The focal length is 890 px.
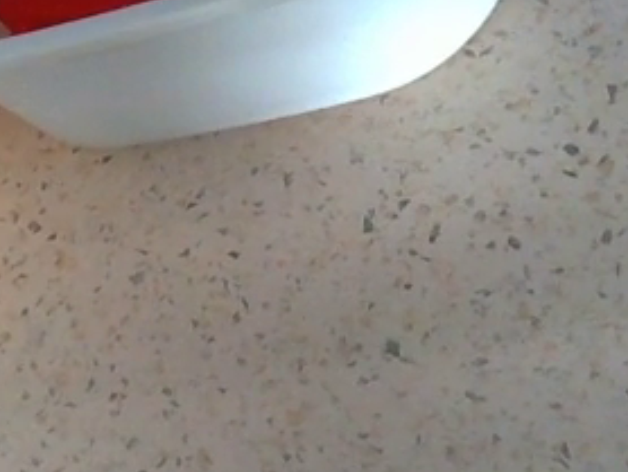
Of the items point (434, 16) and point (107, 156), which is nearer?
point (434, 16)

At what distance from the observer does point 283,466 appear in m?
0.195

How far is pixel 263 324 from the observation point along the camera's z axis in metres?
0.211

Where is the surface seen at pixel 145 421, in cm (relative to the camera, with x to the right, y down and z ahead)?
(-4.1, 4.5, 21.2)

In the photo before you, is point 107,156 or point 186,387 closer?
point 186,387

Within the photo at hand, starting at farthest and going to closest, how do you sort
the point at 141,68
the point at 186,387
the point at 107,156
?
the point at 107,156
the point at 186,387
the point at 141,68

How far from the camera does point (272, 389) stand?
20.3 cm

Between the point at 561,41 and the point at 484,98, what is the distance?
0.021 m

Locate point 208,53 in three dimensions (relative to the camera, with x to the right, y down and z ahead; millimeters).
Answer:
(-22, -37, 183)

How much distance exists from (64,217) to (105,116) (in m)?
0.043

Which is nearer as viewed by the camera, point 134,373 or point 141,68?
point 141,68

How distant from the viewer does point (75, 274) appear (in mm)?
235

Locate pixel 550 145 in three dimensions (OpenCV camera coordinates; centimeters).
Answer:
(5.2, -2.0, 20.3)

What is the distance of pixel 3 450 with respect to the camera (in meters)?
0.222

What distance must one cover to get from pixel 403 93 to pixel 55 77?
0.083m

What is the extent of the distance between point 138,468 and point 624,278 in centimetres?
11.8

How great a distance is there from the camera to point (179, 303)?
22.1cm

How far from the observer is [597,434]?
176mm

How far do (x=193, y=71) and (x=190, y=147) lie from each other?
0.048 meters

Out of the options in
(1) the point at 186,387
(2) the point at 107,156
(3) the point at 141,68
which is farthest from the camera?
(2) the point at 107,156

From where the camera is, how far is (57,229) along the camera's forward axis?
0.798ft

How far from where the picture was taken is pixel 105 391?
8.60 inches

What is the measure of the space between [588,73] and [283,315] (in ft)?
0.290
